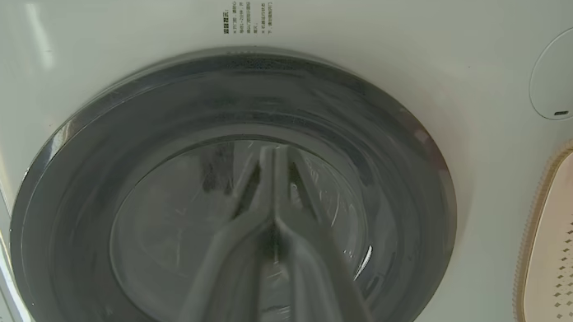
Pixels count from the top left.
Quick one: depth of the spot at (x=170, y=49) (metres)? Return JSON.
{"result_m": 0.402}
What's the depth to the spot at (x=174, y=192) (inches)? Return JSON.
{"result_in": 19.2}
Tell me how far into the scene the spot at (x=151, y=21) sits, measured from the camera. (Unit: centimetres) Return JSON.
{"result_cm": 39.0}
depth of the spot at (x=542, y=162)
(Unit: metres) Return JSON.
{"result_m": 0.502}
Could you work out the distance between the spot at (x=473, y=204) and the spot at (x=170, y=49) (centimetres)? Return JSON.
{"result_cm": 40.4}
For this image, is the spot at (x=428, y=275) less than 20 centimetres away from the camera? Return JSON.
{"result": false}
